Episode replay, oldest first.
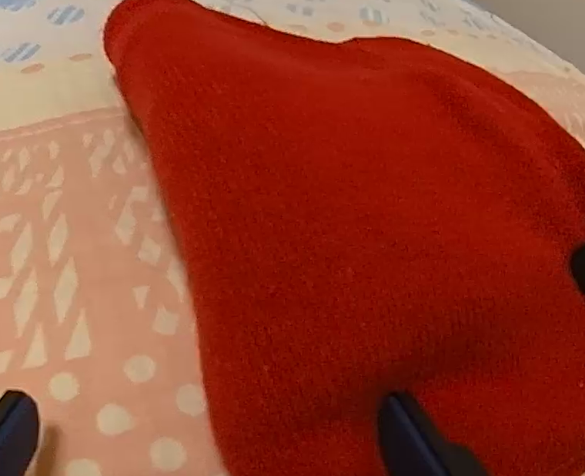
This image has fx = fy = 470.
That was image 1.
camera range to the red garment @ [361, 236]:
0.15 m.
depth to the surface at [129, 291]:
0.15 m.
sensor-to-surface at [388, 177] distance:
0.17 m.
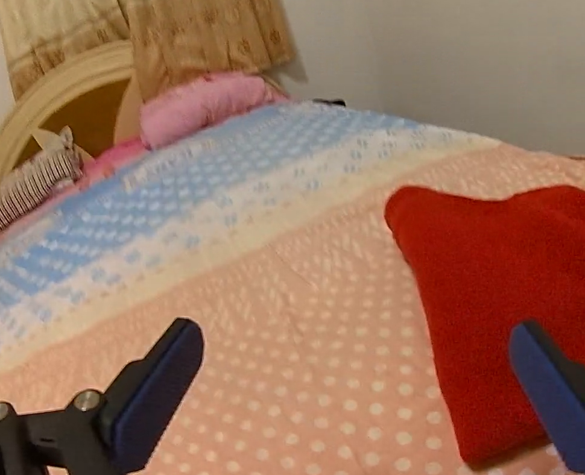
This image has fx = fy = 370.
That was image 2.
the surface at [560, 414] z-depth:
0.07 m.
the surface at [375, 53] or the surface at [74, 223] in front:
The surface at [74, 223].
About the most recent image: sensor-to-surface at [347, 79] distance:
2.07 m.
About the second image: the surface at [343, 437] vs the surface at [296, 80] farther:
The surface at [296, 80].
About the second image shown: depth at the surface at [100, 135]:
1.66 m.
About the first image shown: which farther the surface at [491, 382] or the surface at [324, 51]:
The surface at [324, 51].
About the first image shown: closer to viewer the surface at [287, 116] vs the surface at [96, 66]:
The surface at [287, 116].
